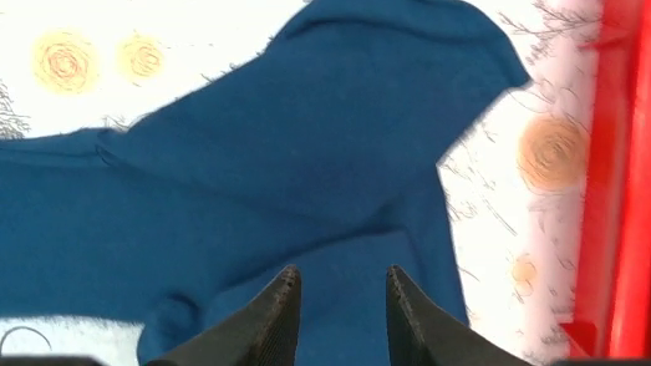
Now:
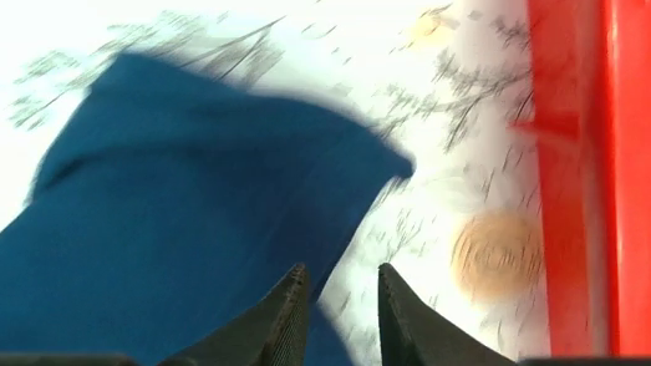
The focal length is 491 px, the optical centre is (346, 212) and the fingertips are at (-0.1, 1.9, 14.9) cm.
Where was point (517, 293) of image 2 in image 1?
[561, 187]
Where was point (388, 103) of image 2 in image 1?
[500, 21]
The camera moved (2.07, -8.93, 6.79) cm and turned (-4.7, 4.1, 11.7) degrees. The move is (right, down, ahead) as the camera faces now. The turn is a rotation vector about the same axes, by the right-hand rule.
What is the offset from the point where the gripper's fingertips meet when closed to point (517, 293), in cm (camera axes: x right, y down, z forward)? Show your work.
In image 1: (561, 187)
Lens distortion: small
Corrected for the turn = (561, 187) rotated by (4.7, -4.1, -11.7) degrees = (509, 109)
Shift in y = 109 - 293 = -184 px
Pixels from centre = 109 - 212 = -103 px
Depth = (focal length · move down - pixels from centre · move ahead) / shift = (491 · (-8.93) - (-103) · 6.79) / (-184) = (-4384.63 - (-699.37)) / (-184) = -3685.26 / (-184) = 20.0 cm
Right of the camera = (x - centre x) · depth / focal length = (517 - 346) · 20.0 / 491 = 7.0 cm
Down from the camera = (y - centre y) · depth / focal length = (293 - 212) · 20.0 / 491 = 3.3 cm
Offset = (right, down, depth) - fingertips = (7.0, 3.3, 20.0) - (-0.1, 1.9, 14.9) = (7.1, 1.4, 5.1) cm
Would closing now pinch that exact spot? no
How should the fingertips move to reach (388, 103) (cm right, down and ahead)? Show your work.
In image 1: (500, 21)
Lens distortion: small
Corrected for the turn = (500, 21) rotated by (4.7, -4.1, -11.7) degrees = (421, -48)
Shift in y = -48 - 103 = -151 px
Pixels from centre = -48 - 212 = -260 px
Depth = (focal length · move down - pixels from centre · move ahead) / shift = (491 · (-8.93) - (-260) · 6.79) / (-151) = (-4384.63 - (-1765.4)) / (-151) = -2619.23 / (-151) = 17.3 cm
Right of the camera = (x - centre x) · depth / focal length = (388 - 346) · 17.3 / 491 = 1.5 cm
Down from the camera = (y - centre y) · depth / focal length = (103 - 212) · 17.3 / 491 = -3.8 cm
Offset = (right, down, depth) - fingertips = (1.5, -3.8, 17.3) - (-0.1, 1.9, 14.9) = (1.6, -5.7, 2.4) cm
Would closing now pinch that exact spot? no
